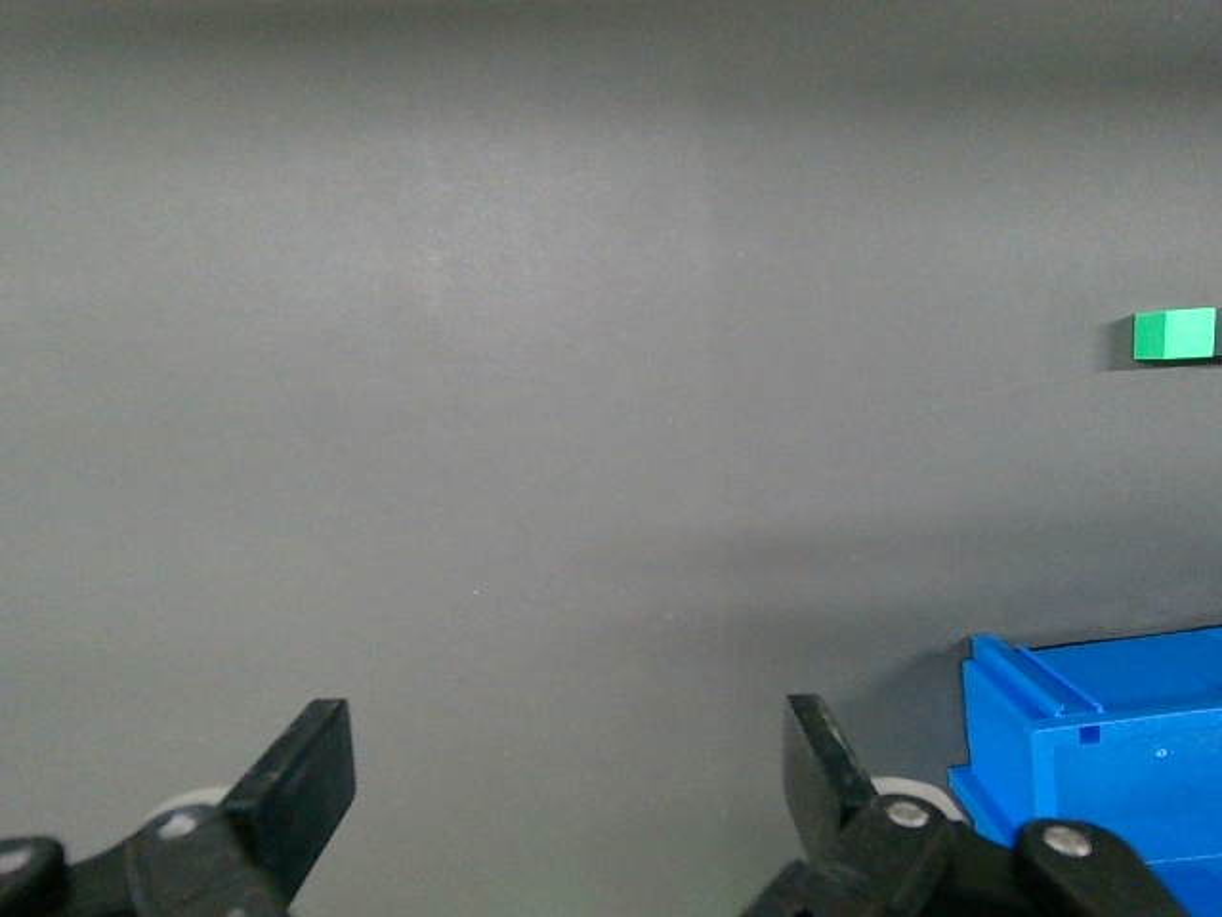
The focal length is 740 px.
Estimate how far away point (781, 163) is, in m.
0.550
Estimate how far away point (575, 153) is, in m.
0.552
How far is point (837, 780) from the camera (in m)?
0.117
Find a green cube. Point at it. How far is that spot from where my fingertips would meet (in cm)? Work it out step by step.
Where the fingertips would meet: at (570, 746), depth ≈ 16.4 cm
Green cube: at (1177, 333), depth ≈ 52.9 cm
Forward = object depth - fingertip depth = 52.9 - 16.4 = 36.5 cm
Right of the fingertips ≈ 41.5 cm
Down from the fingertips ≈ -15.9 cm
Straight-line distance = √(forward² + right² + down²) = √(36.5² + 41.5² + (-15.9)²) = 57.5 cm
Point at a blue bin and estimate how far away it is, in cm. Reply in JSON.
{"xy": [1100, 734], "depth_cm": 46.1}
